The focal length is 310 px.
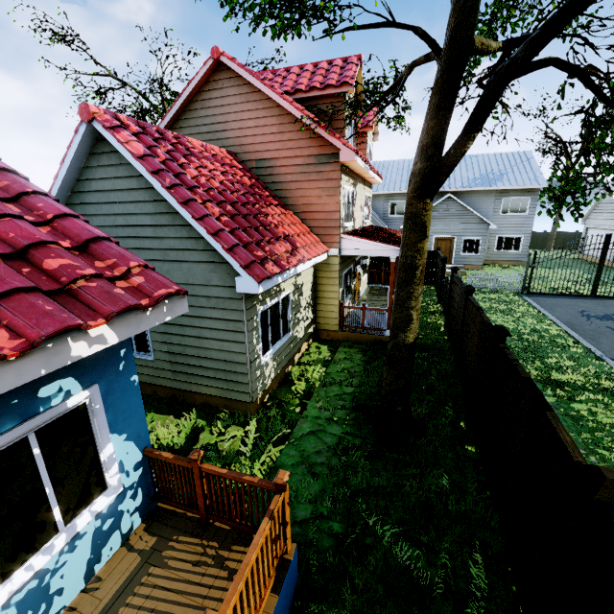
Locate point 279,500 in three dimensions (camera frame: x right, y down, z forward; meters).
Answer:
(-0.28, 2.00, 3.18)

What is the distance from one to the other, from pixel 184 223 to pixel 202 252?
704mm

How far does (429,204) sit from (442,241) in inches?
861

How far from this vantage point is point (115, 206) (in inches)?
269

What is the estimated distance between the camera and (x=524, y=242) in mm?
25578

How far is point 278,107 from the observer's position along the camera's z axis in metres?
9.87

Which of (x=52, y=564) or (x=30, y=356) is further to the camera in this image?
(x=52, y=564)

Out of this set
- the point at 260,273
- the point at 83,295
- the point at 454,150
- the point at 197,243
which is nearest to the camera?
the point at 83,295

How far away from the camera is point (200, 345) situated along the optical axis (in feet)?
23.4

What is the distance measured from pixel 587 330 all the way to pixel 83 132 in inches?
704

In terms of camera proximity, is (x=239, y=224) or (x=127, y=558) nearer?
(x=127, y=558)

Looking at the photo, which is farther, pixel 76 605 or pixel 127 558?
pixel 127 558

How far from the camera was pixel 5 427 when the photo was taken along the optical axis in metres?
2.50

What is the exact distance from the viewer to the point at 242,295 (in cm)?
644

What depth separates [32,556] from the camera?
9.14ft

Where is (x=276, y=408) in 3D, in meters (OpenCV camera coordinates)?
(-0.76, 2.53, 7.69)

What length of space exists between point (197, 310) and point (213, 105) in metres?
7.88

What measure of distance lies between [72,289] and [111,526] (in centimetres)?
283

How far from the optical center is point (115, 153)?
254 inches

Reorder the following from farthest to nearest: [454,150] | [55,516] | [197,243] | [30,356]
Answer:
[197,243] > [454,150] > [55,516] > [30,356]

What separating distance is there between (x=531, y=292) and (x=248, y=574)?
20932 mm

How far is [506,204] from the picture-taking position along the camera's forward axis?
25.3m

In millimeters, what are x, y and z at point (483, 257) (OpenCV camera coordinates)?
(13879, -3895, 24203)
